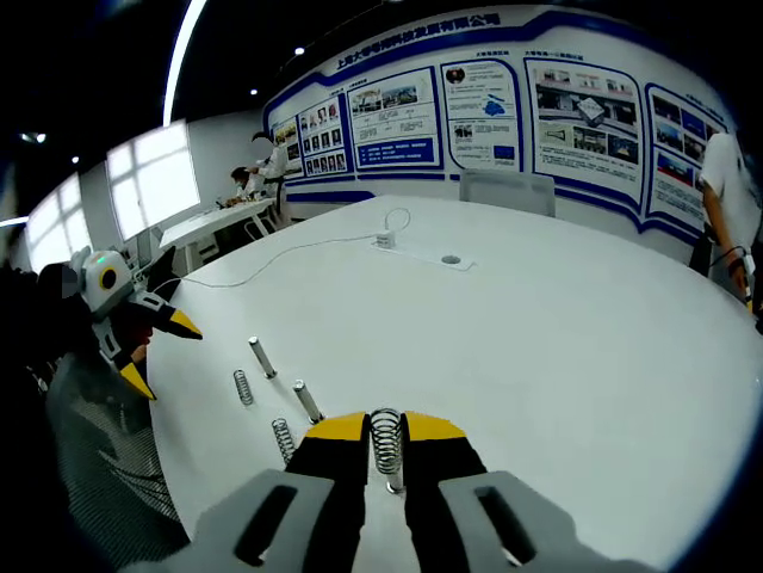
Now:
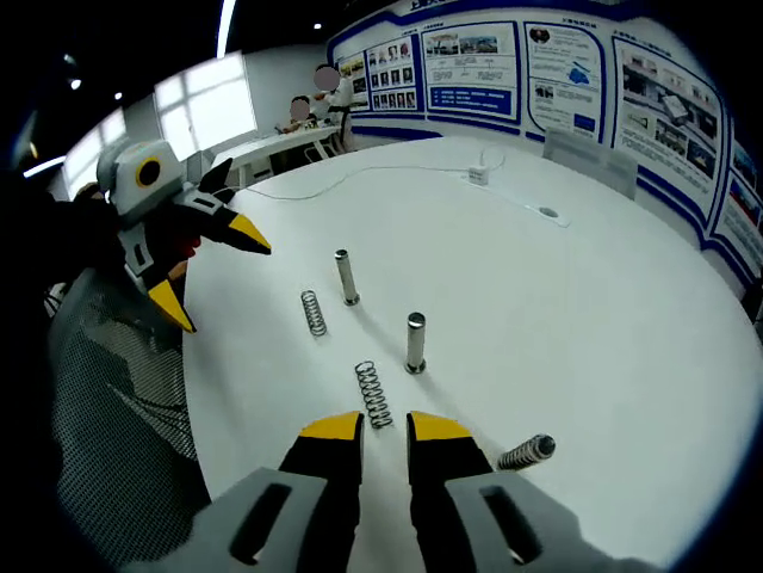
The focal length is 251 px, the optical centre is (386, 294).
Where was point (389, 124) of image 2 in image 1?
[322, 189]
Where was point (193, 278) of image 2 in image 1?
[152, 360]
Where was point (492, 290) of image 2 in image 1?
[385, 348]
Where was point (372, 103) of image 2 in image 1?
[306, 169]
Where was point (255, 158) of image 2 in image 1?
[199, 236]
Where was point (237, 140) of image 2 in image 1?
[182, 215]
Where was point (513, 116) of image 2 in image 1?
[436, 162]
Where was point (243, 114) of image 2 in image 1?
[187, 187]
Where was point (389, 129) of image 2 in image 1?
[322, 194]
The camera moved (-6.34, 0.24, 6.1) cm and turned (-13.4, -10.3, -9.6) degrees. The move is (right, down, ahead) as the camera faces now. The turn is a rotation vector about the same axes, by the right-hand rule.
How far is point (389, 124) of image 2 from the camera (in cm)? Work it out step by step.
Match in image 1: (322, 189)
Lens distortion: too large to triangulate
Depth by eye: about 301.0 cm
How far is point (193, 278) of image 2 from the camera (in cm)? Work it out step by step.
Match in image 1: (152, 360)
Lens distortion: too large to triangulate
Depth by eye: about 31.3 cm
